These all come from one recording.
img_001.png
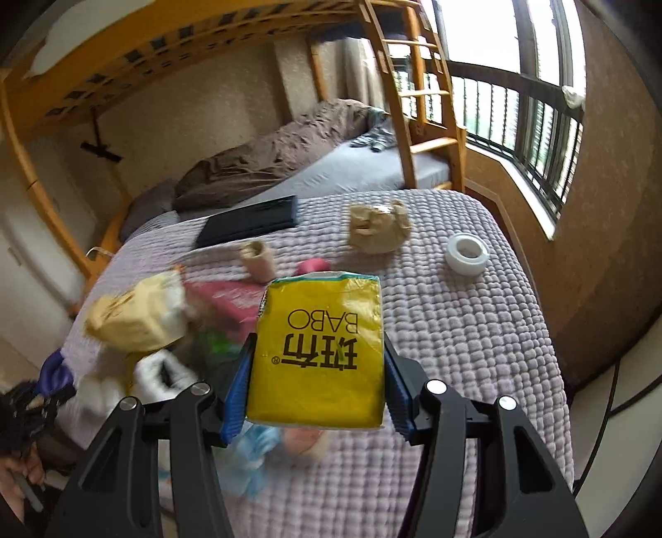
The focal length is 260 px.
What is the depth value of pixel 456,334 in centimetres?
Roughly 18.8 centimeters from the viewpoint.
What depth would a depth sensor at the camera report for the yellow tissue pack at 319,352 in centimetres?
9.8 centimeters or so.
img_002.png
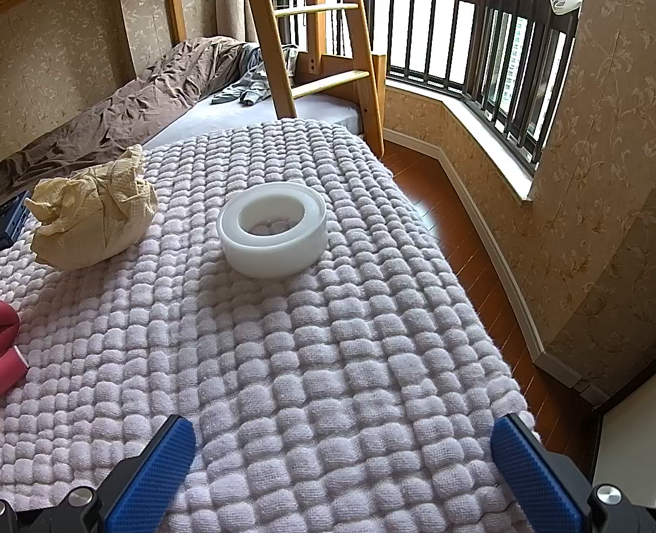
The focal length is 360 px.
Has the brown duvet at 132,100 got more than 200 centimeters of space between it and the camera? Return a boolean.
False
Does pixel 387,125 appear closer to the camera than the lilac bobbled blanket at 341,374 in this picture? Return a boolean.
False
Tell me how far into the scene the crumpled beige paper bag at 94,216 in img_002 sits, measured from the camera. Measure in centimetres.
Around 14.1 centimeters.
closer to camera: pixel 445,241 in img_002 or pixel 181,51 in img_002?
It looks like pixel 445,241 in img_002 is nearer.
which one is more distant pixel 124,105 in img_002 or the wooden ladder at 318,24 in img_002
Pixel 124,105 in img_002, it's more distant.
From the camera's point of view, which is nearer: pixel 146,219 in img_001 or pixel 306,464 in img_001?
That's pixel 306,464 in img_001.
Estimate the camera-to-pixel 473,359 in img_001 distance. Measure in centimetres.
It's about 16.9 centimeters away.
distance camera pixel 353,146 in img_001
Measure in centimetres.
About 157.4 centimeters from the camera.
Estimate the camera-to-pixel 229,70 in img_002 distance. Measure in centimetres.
Maybe 158.5 centimeters.
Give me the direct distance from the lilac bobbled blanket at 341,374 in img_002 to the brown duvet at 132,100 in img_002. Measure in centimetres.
It comes to 186.2 centimeters.
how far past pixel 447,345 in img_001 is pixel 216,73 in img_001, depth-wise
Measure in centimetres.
137.8 centimeters more distance.
